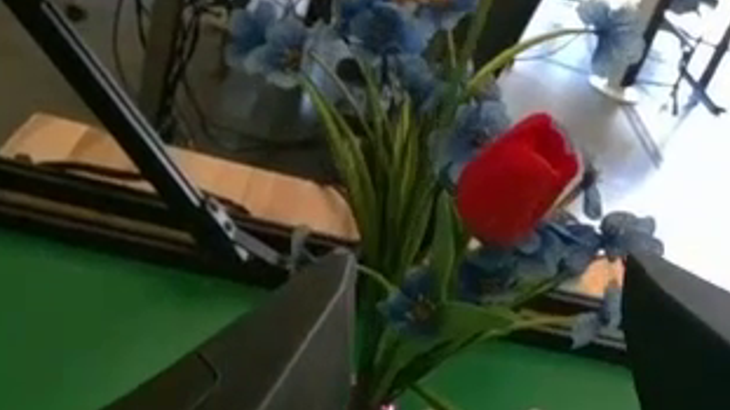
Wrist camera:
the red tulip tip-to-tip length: 45 mm
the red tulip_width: 30 mm
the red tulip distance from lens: 242 mm
